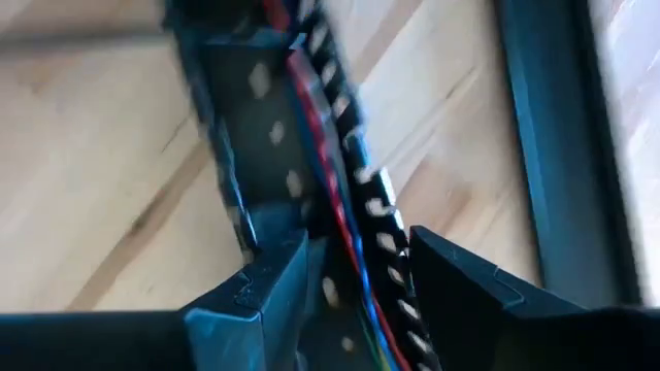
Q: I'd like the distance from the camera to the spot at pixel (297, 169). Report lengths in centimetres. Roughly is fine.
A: ~14 centimetres
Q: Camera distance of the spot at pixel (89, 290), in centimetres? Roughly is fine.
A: ~14 centimetres
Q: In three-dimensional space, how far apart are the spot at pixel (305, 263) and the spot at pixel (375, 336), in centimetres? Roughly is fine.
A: ~7 centimetres
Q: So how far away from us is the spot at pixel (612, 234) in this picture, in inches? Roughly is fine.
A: ~7 inches
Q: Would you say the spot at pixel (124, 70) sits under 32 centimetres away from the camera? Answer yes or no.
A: yes
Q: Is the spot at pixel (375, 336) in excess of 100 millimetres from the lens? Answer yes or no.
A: yes
